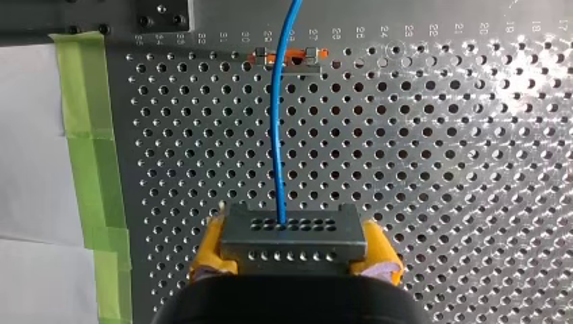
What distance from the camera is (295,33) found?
0.354 meters

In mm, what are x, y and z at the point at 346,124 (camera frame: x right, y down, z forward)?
(53, -44, 367)

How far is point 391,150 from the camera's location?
0.367 m

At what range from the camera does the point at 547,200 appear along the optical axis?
35.9cm

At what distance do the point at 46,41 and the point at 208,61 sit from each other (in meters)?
0.159

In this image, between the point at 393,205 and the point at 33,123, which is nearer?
the point at 393,205

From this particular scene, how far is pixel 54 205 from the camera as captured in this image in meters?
0.426

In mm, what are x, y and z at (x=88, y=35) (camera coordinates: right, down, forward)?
(-184, -127, 377)

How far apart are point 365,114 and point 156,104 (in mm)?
196

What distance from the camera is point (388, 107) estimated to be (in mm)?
358

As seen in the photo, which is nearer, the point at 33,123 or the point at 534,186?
the point at 534,186

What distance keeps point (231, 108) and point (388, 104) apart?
5.58 inches

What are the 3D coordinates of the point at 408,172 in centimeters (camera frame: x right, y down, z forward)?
(10.9, -0.1, 36.9)

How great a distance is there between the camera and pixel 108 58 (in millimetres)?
381

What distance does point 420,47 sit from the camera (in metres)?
0.346

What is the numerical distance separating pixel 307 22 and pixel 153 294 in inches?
12.48

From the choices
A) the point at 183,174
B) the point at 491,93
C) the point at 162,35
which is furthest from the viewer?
the point at 183,174

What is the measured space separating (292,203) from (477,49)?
20.8cm

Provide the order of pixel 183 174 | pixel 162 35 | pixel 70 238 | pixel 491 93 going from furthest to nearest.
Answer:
pixel 70 238, pixel 183 174, pixel 162 35, pixel 491 93

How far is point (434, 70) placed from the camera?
0.346m

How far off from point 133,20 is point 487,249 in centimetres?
38.4

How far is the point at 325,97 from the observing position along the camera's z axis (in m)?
0.369

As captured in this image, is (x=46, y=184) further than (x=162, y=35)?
Yes
